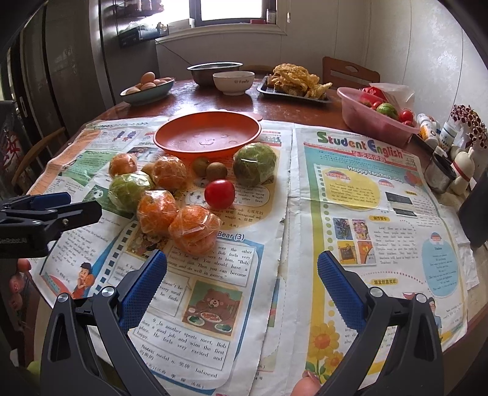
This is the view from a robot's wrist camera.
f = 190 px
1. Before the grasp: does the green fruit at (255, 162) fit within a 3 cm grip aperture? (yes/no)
no
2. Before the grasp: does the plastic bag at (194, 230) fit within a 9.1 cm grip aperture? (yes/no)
yes
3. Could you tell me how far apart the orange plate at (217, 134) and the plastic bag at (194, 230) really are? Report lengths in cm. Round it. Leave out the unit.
20
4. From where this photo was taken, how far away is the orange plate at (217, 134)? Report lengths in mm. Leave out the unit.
284
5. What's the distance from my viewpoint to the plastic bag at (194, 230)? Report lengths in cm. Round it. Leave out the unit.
13
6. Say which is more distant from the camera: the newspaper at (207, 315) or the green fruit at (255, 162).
green fruit
